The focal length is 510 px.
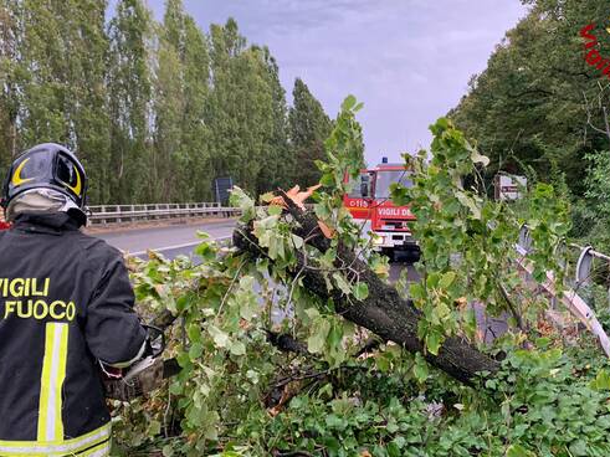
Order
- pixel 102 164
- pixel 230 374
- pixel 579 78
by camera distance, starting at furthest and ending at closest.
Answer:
pixel 102 164
pixel 579 78
pixel 230 374

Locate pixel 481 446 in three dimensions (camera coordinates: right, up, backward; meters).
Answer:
(0.67, -0.83, -1.92)

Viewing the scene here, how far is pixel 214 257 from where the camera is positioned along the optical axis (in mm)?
2121

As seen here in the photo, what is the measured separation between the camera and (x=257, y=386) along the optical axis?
2.52 m

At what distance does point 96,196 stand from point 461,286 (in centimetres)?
2918

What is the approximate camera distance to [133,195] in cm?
3279

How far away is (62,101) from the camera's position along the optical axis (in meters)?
27.6

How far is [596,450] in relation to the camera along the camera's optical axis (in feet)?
5.92

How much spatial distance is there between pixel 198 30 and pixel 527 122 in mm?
31839

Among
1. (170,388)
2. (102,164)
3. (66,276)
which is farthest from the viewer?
(102,164)

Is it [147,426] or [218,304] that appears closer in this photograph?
[218,304]

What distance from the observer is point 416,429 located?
2055 millimetres

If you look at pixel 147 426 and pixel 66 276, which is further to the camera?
pixel 147 426

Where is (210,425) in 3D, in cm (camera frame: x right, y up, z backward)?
(-37, -78, -208)

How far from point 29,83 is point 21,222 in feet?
85.5

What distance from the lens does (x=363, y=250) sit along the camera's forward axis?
2276mm

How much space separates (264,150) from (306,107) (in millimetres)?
15645

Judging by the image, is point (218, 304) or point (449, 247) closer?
point (218, 304)

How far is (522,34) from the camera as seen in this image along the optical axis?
1072 inches

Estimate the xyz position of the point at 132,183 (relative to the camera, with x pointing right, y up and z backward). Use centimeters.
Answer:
(-1069, 282, -3281)

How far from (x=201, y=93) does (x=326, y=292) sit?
4156 centimetres

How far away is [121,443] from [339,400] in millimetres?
1045

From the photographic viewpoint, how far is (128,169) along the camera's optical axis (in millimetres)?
32666
